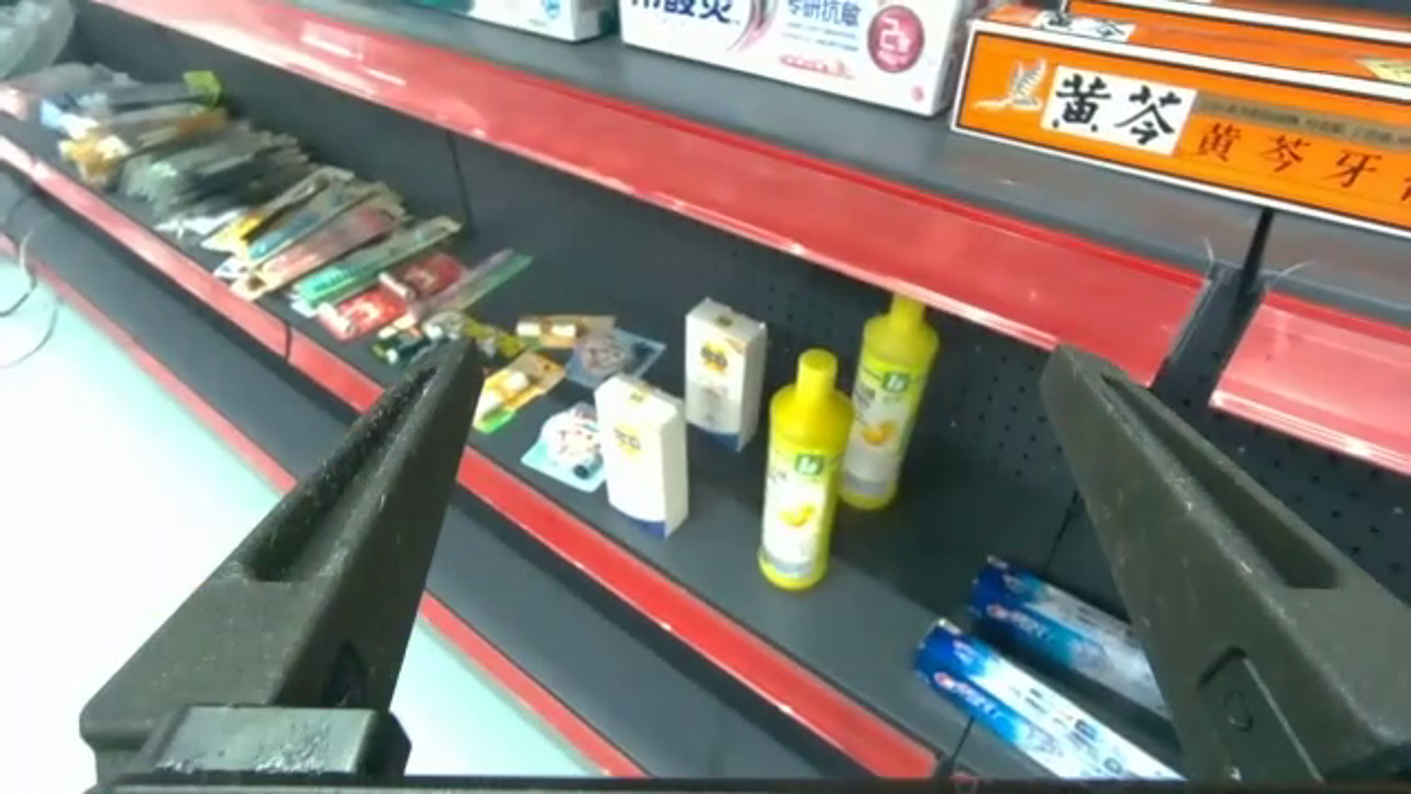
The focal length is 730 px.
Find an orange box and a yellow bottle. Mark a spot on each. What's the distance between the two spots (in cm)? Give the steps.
Orange box: pixel (1262, 122), depth: about 26.2 cm
Yellow bottle: pixel (810, 409), depth: about 50.4 cm
Difference in the image plane: about 16.6 cm
Depth difference = 50.4 - 26.2 = 24.2 cm
Straight-line distance = sqrt(difference in the image plane^2 + depth difference^2) = sqrt(16.6^2 + 24.2^2) = 29.3 cm
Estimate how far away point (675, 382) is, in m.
0.817
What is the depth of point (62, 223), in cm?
158.1
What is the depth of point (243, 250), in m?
0.950
